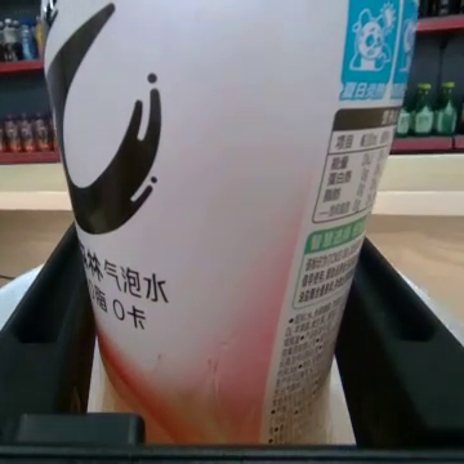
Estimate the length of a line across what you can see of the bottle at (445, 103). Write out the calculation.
Physical span ~ 19.3 cm
Endpoints: (445, 83), (445, 134)
Span in pixels = 134 - 83 = 51 px
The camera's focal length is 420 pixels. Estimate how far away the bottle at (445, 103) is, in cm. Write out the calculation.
Distance = focal length * physical span / span in pixels = 420 * 19.3 / 51 = 158.9 cm
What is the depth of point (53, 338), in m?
0.085
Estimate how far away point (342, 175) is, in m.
0.065
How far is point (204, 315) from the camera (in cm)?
7.3
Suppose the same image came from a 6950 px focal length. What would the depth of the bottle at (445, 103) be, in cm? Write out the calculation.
Distance = focal length * physical span / span in pixels = 6950 * 19.3 / 51 = 2630.1 cm
